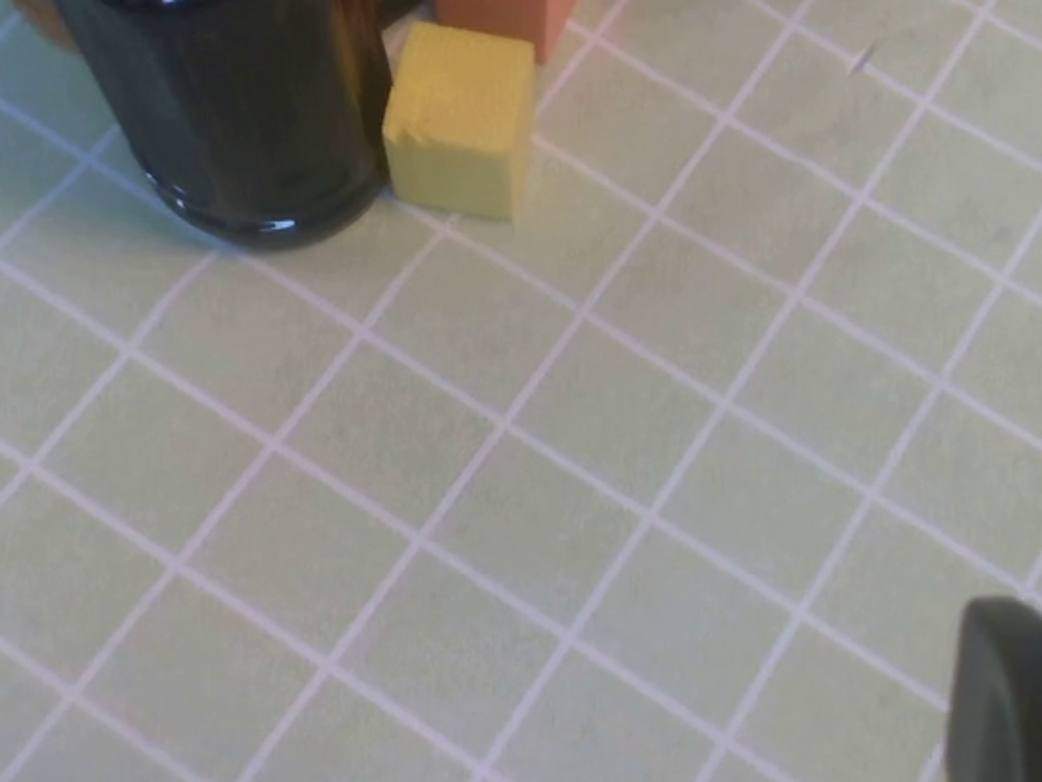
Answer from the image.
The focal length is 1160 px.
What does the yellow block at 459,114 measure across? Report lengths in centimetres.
4.1 cm
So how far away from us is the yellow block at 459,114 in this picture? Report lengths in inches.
12.5 in
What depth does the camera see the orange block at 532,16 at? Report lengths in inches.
13.6 in
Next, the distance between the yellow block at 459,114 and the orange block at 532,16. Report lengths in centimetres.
5.0 cm
